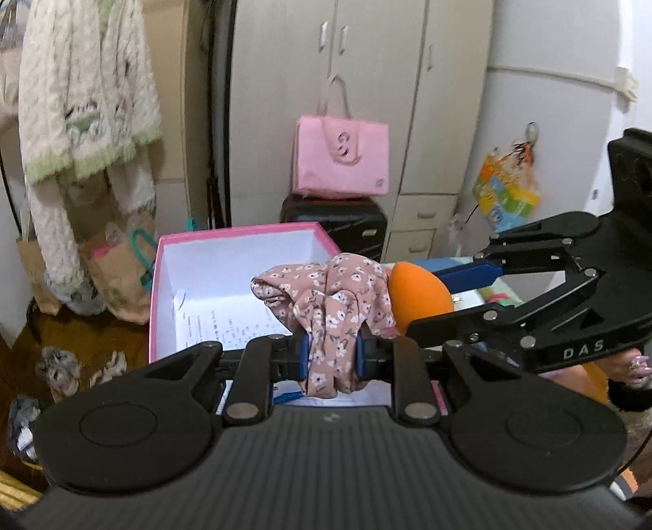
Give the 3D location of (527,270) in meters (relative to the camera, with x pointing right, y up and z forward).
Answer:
(0.135, -0.012, 0.176)

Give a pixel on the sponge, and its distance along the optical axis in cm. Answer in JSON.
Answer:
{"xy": [417, 297], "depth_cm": 15.5}

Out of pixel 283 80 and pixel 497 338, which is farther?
pixel 283 80

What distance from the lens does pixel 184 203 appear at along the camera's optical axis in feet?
3.714

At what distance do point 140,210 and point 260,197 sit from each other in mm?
479

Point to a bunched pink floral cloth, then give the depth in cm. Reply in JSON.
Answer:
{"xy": [330, 301], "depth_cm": 13.3}

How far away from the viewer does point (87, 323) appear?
1.010m

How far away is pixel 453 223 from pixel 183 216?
1200mm

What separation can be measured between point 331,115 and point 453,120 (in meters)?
0.532

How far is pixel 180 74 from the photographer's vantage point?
84.9 cm

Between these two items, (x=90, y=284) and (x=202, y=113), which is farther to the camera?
(x=202, y=113)

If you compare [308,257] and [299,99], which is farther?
[299,99]

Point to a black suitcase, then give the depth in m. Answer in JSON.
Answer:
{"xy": [346, 224], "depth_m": 0.988}

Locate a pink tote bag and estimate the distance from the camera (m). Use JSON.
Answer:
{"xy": [340, 158], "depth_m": 0.971}

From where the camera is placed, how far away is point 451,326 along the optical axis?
0.135m

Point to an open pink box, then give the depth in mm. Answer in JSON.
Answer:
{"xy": [234, 236], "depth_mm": 362}

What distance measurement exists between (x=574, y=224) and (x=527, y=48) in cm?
116.2

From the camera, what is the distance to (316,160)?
3.130 feet

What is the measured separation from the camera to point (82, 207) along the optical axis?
0.953 m

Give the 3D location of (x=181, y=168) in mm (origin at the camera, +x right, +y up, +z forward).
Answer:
(-573, 325, 1052)

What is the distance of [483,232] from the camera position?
119.2 centimetres

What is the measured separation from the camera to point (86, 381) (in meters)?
0.783
